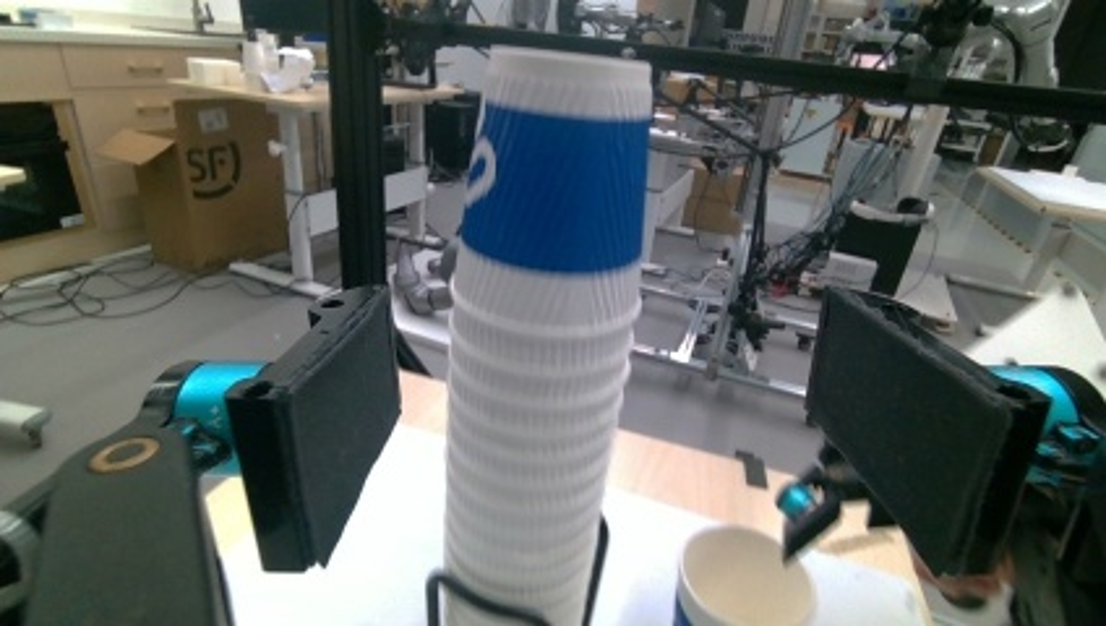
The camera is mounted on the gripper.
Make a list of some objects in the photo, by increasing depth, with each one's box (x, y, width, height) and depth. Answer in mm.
- blue and white paper cup: [446, 47, 206, 579]; 193 mm
- blue and white paper cup: [673, 527, 143, 99]; 345 mm
- white desk: [206, 373, 725, 253]; 529 mm
- black oven: [0, 102, 81, 138]; 1996 mm
- white desk: [170, 81, 292, 216]; 2039 mm
- wooden cabinet: [0, 39, 240, 245]; 2130 mm
- cardboard box: [99, 99, 188, 175]; 2159 mm
- white desk: [949, 167, 157, 128]; 2244 mm
- cardboard box: [681, 164, 62, 71]; 3371 mm

